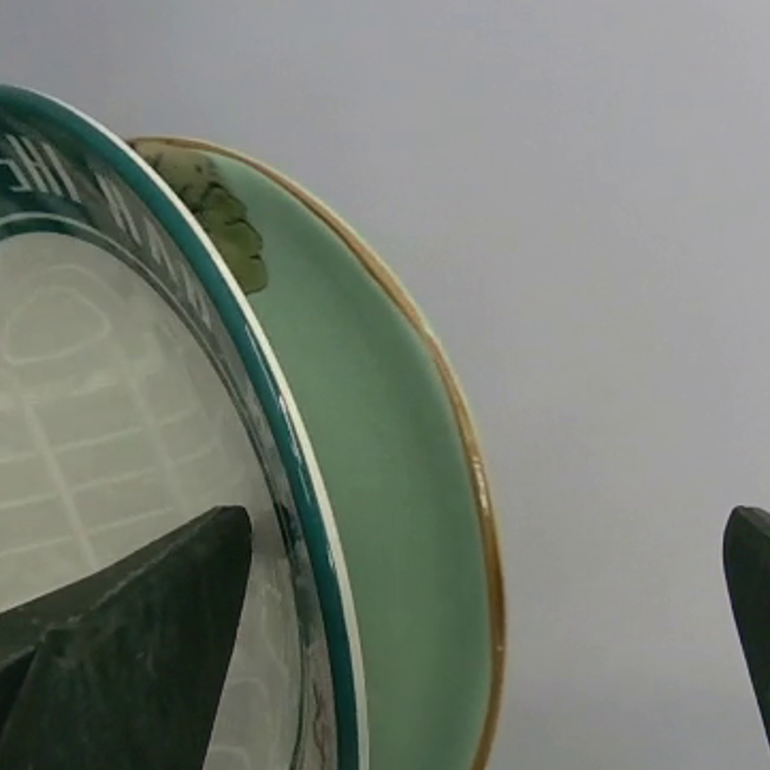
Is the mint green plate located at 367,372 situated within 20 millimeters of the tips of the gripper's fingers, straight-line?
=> no
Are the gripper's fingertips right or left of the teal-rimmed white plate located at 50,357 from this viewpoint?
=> right
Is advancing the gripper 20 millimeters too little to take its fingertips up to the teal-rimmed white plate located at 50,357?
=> yes
